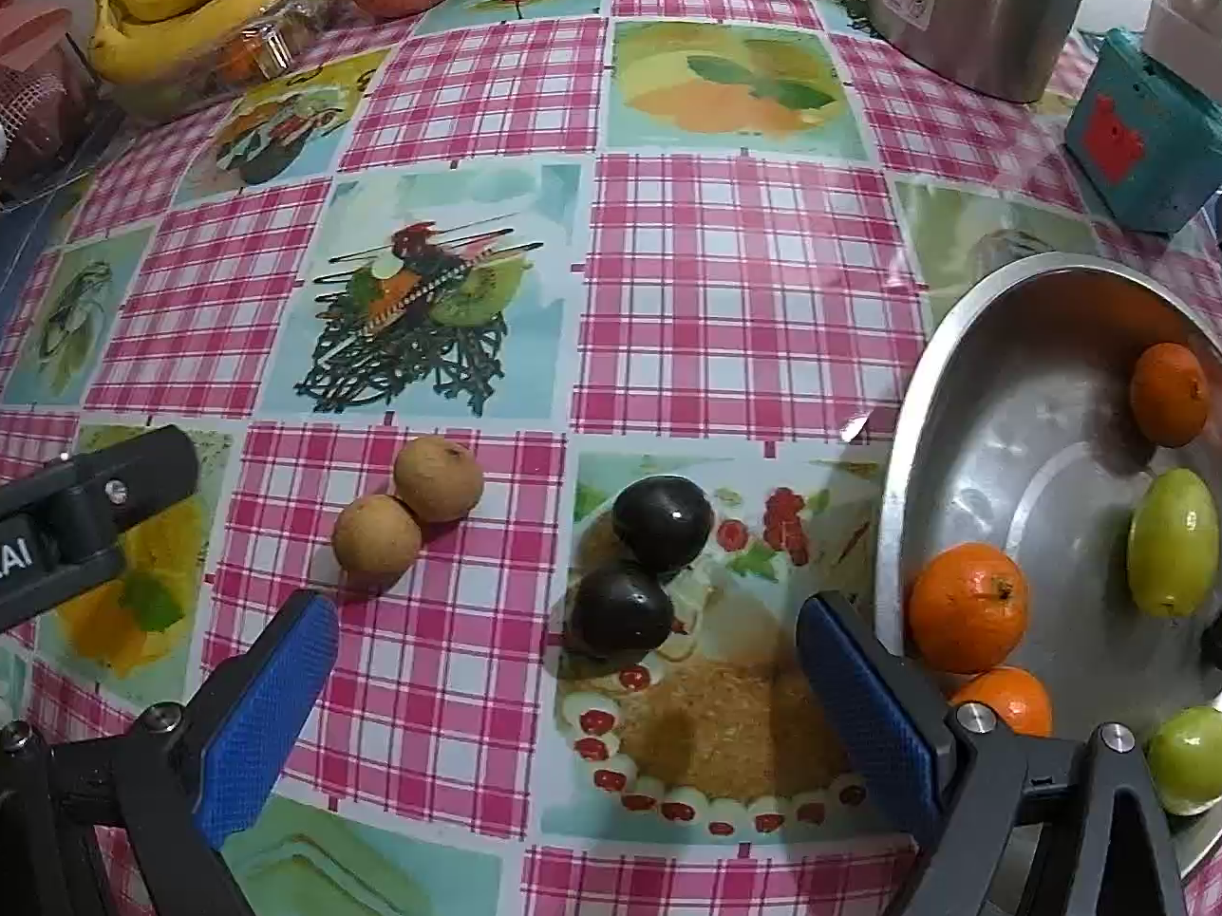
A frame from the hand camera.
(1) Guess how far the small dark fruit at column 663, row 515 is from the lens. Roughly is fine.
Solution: 15 cm from the camera.
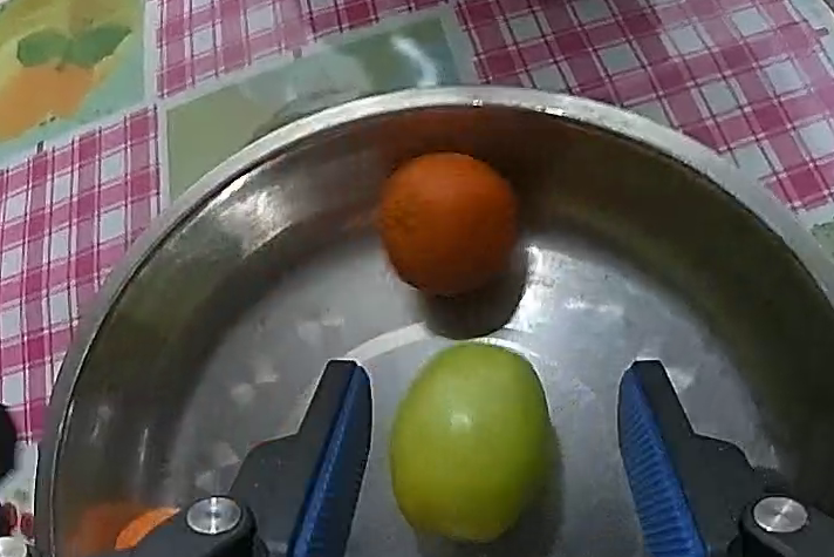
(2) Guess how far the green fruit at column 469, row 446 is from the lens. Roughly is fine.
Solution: 16 cm from the camera.
